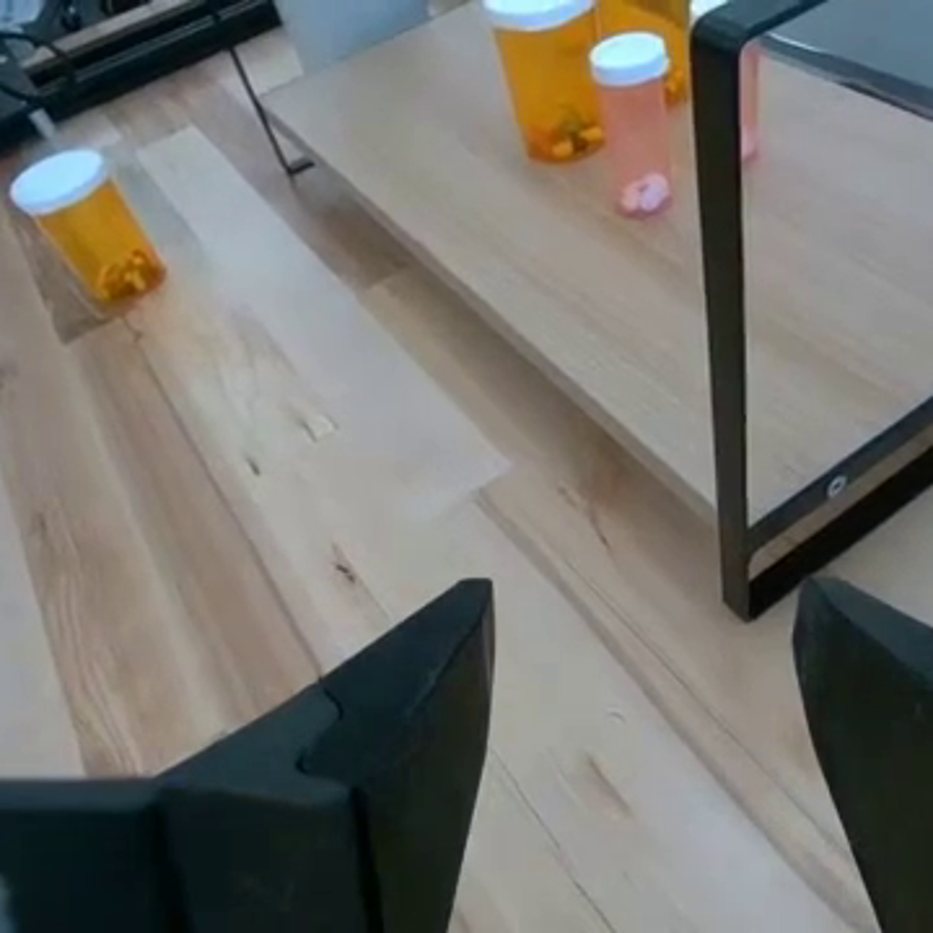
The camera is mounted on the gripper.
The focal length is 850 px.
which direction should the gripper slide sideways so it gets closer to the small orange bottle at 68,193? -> left
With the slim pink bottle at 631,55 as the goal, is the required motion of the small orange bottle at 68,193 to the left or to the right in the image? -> right
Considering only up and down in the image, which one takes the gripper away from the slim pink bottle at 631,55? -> down
